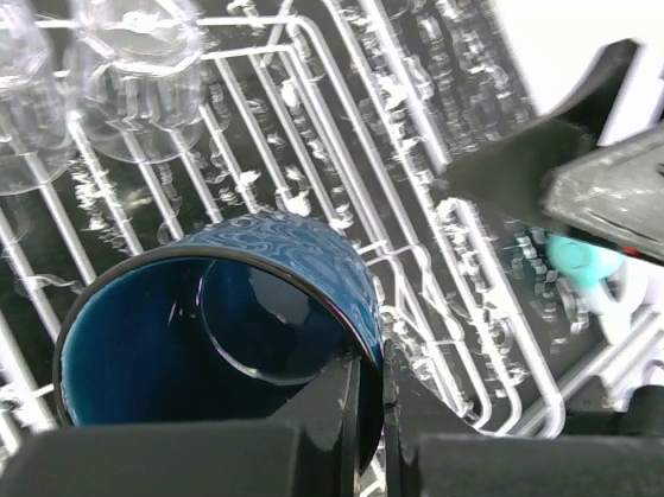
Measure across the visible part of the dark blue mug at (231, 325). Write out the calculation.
Real size ≈ 7.9 cm
Opposite edges: (74, 304), (381, 345)
Apparent size = sqrt((381 - 74)^2 + (345 - 304)^2) = 310 px
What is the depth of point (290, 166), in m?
0.406
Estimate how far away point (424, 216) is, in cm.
48.2
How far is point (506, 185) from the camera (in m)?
0.227
